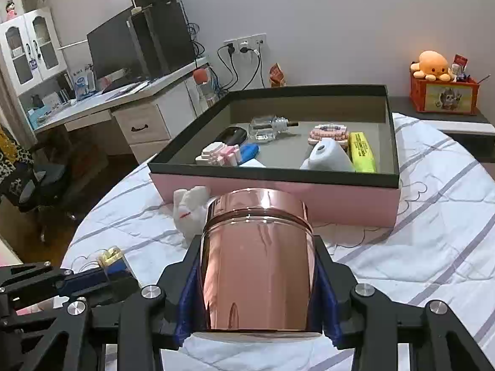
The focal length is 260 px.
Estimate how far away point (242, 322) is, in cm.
6.8
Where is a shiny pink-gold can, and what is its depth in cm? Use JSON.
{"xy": [258, 264], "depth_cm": 7.8}
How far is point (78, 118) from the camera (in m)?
1.222
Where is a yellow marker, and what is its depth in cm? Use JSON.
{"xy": [362, 152], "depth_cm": 28.2}
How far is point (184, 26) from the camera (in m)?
1.184
